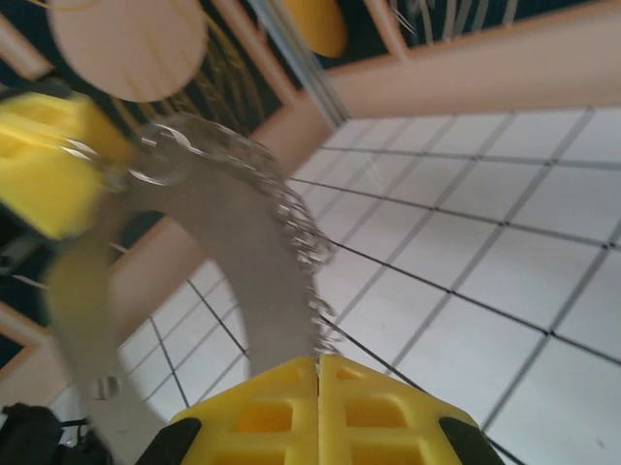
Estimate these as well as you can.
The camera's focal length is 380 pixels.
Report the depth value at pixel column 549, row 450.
10.3 inches
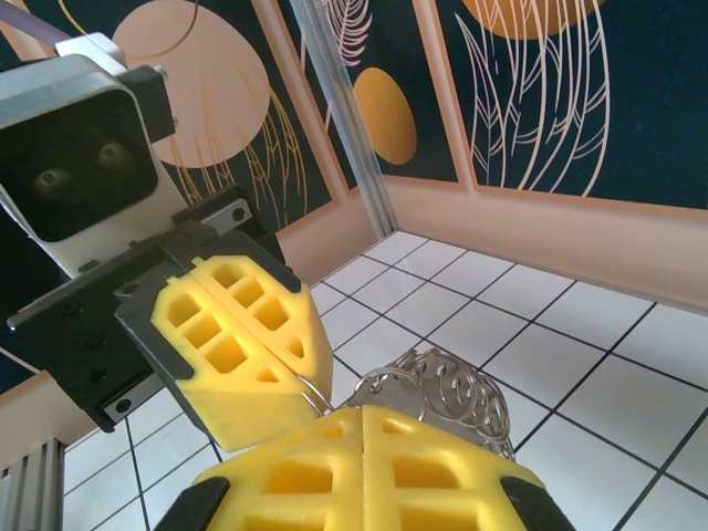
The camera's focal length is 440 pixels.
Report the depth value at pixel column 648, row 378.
17.0 inches
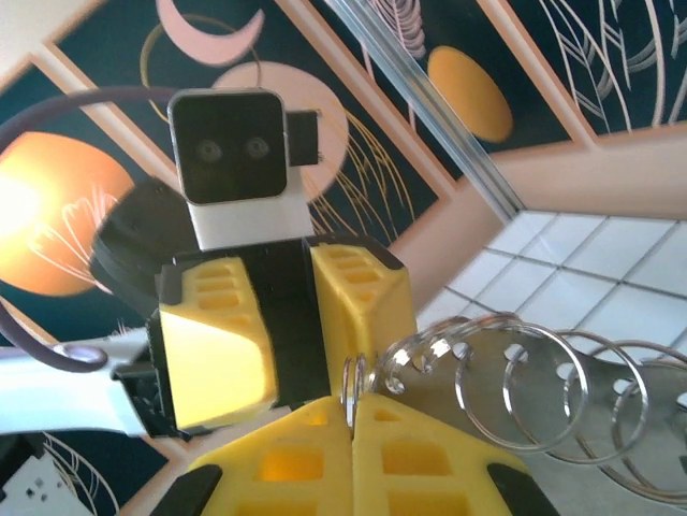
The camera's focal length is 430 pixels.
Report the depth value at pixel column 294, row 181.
7.1 inches
